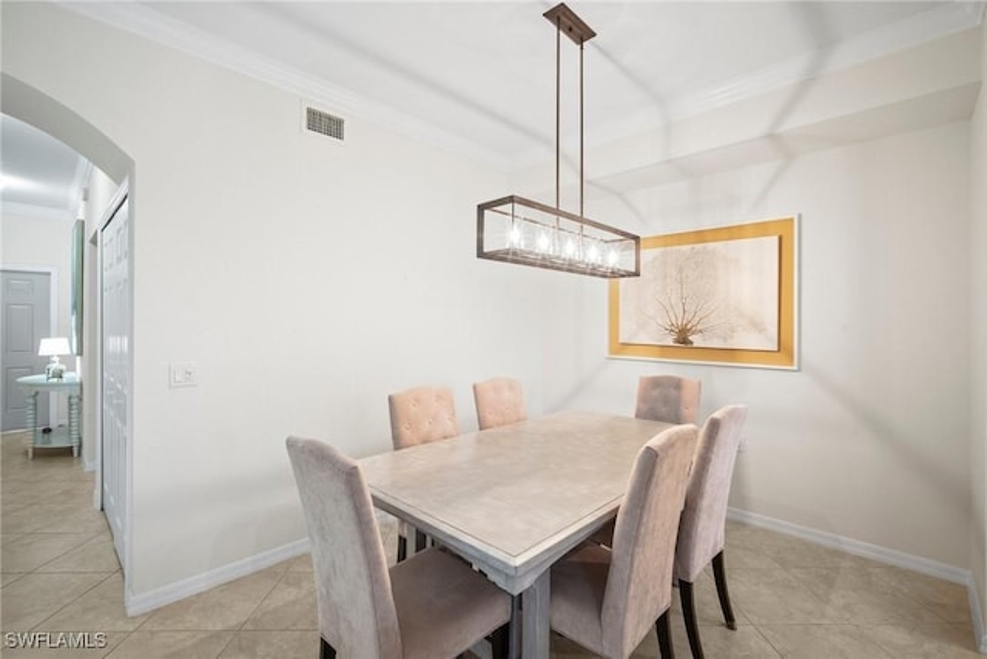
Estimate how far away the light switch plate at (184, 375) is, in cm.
218.9
